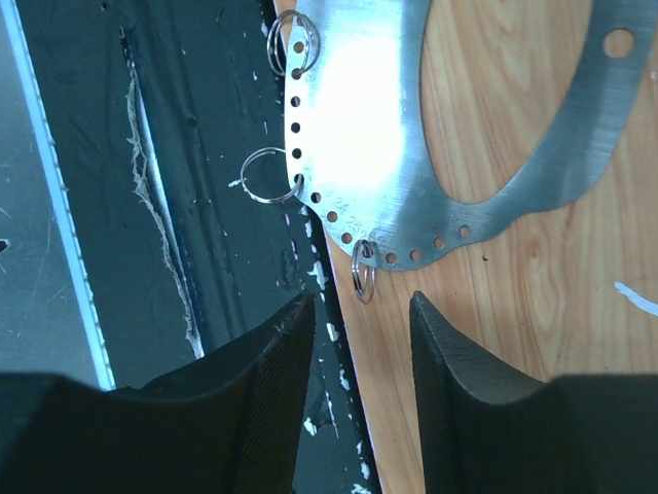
Relative to my fingers, the grey metal plate near (21, 309) is on my left.
The approach depth from the fingertips to the thin metal plate near (356, 149) is about 50 mm.
The horizontal offset in the image from the tool tip to the thin metal plate near (356, 149) is 2 mm left.
